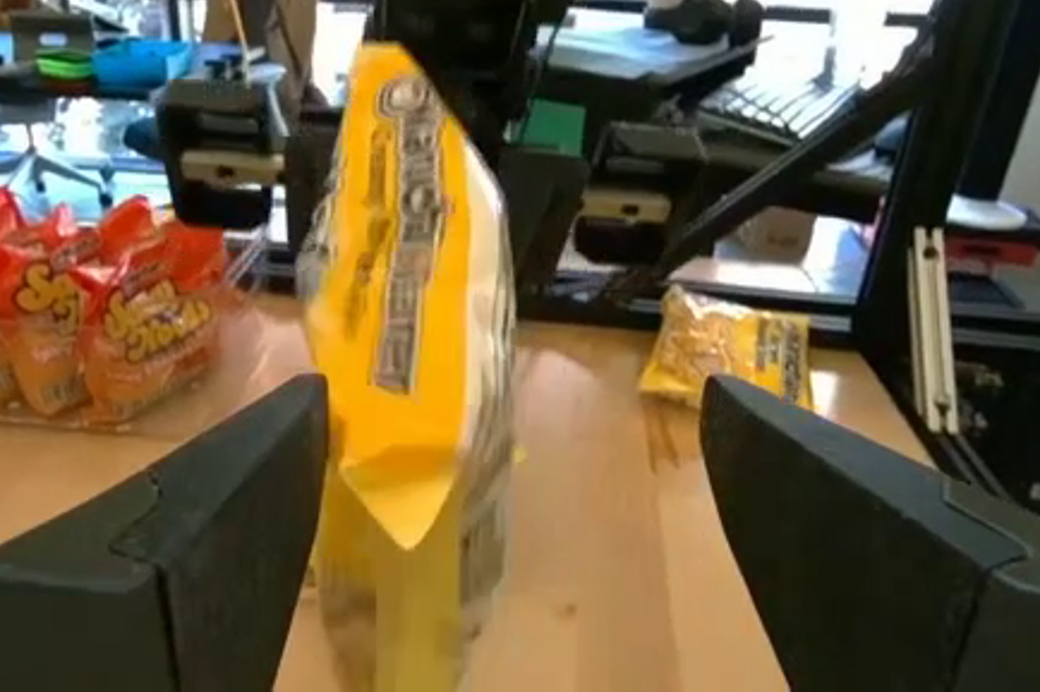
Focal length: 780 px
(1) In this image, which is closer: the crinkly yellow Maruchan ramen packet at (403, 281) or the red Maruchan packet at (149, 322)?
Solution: the crinkly yellow Maruchan ramen packet
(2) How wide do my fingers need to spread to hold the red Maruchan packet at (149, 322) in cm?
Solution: 8.7 centimeters
